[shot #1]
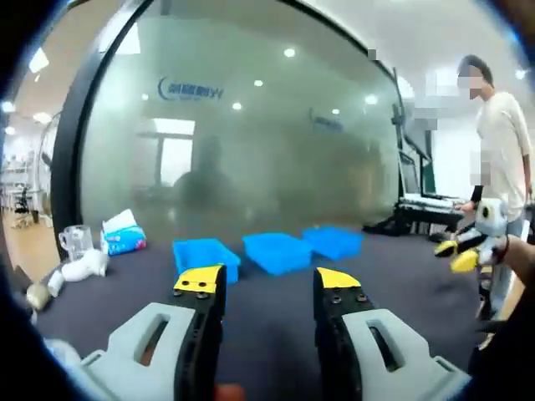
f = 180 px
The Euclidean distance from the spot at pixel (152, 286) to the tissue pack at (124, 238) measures 8.0 inches.
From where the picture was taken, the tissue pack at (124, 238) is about 13.3 inches away.
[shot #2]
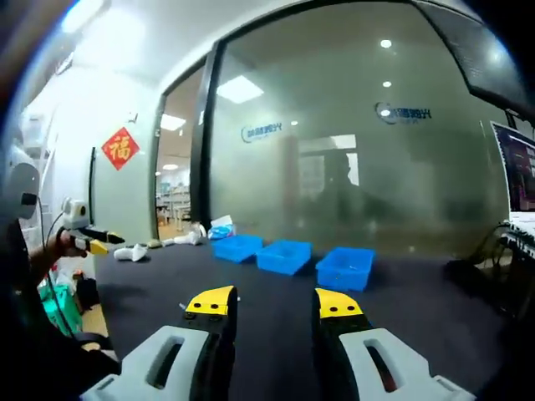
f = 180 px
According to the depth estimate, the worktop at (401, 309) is 8.7 inches from the camera.
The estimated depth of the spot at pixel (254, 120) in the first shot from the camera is 24.4 inches.
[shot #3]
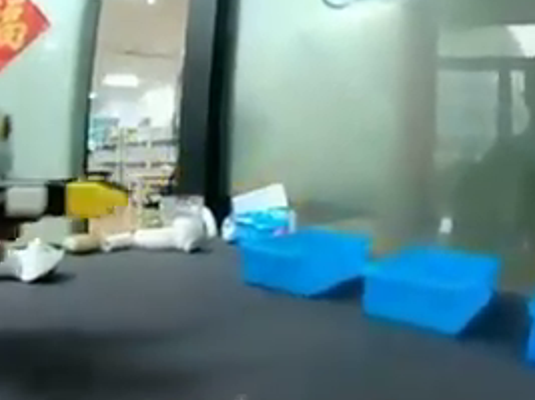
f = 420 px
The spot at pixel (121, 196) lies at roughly 12.8 inches from the camera.
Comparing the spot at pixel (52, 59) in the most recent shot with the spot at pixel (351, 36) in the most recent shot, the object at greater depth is the spot at pixel (52, 59) in the most recent shot.
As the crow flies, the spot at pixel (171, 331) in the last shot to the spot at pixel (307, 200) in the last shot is 20.9 inches.
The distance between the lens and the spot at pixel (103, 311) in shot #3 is 16.5 inches.
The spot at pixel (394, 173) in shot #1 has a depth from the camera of 48.1 inches.
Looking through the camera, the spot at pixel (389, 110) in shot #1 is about 46.6 inches away.
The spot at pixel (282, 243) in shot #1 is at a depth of 19.1 inches.
